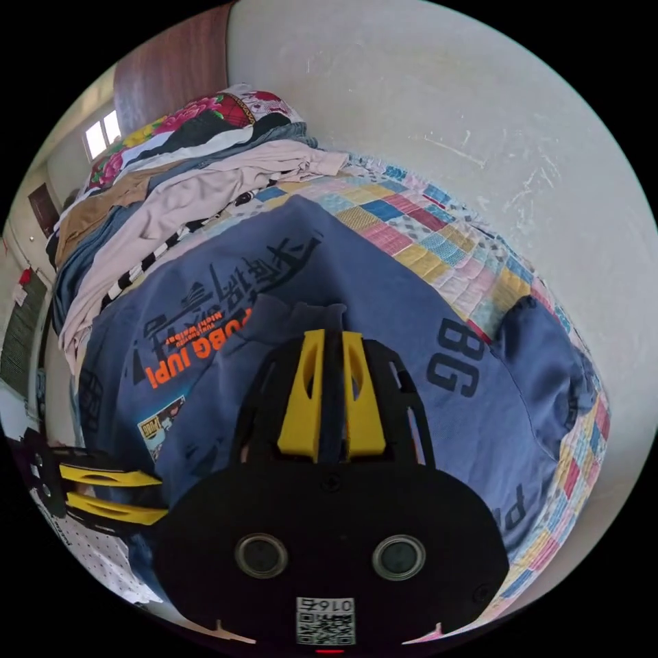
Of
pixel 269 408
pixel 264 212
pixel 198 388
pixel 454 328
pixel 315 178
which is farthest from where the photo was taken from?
pixel 315 178

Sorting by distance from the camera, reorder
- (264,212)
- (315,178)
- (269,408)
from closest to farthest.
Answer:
(269,408), (264,212), (315,178)

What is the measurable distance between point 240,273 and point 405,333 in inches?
8.19

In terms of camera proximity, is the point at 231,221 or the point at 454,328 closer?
the point at 454,328

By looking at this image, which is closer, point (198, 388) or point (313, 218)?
point (198, 388)

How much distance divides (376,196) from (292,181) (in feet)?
0.681

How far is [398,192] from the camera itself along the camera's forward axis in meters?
0.360

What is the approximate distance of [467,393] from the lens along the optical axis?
0.521ft

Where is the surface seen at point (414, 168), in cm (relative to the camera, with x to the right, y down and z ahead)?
(21.3, -42.0, 35.6)

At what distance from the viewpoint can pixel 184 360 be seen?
16.9 cm

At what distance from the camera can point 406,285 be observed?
0.217 m

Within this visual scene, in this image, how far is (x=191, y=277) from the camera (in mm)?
216

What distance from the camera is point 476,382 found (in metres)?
0.162

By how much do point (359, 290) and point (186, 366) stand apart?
0.674 ft

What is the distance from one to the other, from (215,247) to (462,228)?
0.467 m

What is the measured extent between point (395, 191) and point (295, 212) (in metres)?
0.258

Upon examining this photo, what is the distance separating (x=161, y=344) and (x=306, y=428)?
21.8 cm

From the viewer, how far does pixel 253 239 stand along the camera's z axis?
25.5 centimetres

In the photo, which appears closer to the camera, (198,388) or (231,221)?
(198,388)

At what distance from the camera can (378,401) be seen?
0.242 feet

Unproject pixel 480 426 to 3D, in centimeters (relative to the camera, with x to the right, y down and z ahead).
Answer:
(14.9, 9.3, 14.3)

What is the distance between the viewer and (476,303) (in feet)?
0.736

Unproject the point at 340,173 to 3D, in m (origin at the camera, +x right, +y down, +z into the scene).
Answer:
(0.025, -0.421, 0.406)
